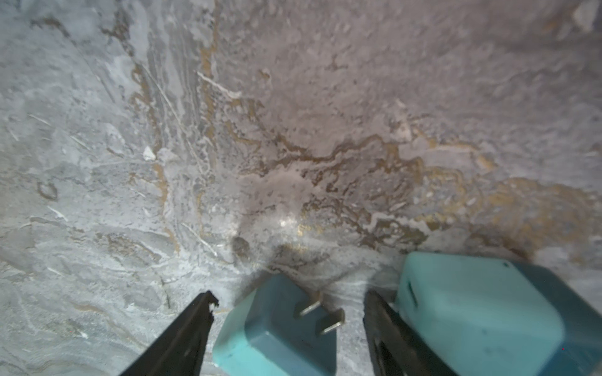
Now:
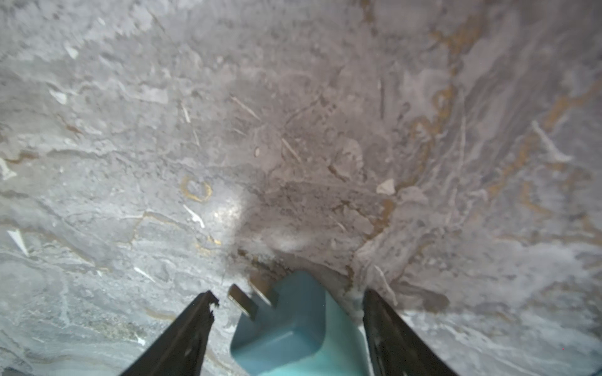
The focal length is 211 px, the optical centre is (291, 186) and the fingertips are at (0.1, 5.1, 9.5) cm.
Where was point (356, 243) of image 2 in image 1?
[159, 207]
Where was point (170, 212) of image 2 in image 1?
[43, 214]
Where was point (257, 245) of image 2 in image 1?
[104, 226]
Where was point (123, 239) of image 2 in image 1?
[29, 245]
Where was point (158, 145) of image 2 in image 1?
[11, 163]
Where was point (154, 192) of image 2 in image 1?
[27, 201]
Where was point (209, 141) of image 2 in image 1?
[35, 151]
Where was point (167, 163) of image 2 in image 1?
[22, 175]
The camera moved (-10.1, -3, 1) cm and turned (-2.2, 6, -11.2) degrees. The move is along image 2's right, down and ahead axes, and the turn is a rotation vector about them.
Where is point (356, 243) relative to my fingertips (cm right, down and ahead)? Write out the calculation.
In image 1: (159, 207)
Lens distortion: small
With the camera's turn undone = (159, 207) rotated by (2.2, -6, 11.2) degrees = (125, 170)
Disparity in x = 125 - 356 = -231 px
Pixels from centre = 125 - 291 = -166 px
Depth = (focal length × move right - pixels from centre × move ahead) / disparity = (211 × (-10.1) - (-166) × 1) / (-231) = (-2131.1 - (-166)) / (-231) = -1965.1 / (-231) = 8.5 cm
Right of the camera = (x - centre x) × depth / focal length = (356 - 291) × 8.5 / 211 = 2.6 cm
Down from the camera = (y - centre y) × depth / focal length = (243 - 186) × 8.5 / 211 = 2.3 cm
Offset = (right, down, depth) - fingertips = (2.6, 2.3, 8.5) - (0.1, 5.1, 9.5) = (2.5, -2.8, -1.0) cm
Between the fingers? no
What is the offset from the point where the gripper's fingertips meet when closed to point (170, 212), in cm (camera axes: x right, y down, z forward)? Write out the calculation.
In image 1: (43, 214)
Lens distortion: small
With the camera's turn undone = (43, 214) rotated by (2.2, -6, 11.2) degrees = (-17, 151)
Disparity in x = -17 - 170 = -187 px
Pixels from centre = -17 - 291 = -308 px
Depth = (focal length × move right - pixels from centre × move ahead) / disparity = (211 × (-10.1) - (-308) × 1) / (-187) = (-2131.1 - (-308)) / (-187) = -1823.1 / (-187) = 9.7 cm
Right of the camera = (x - centre x) × depth / focal length = (170 - 291) × 9.7 / 211 = -5.6 cm
Down from the camera = (y - centre y) × depth / focal length = (212 - 186) × 9.7 / 211 = 1.2 cm
Offset = (right, down, depth) - fingertips = (-5.6, 1.2, 9.7) - (0.1, 5.1, 9.5) = (-5.7, -3.9, 0.2) cm
Between the fingers? no
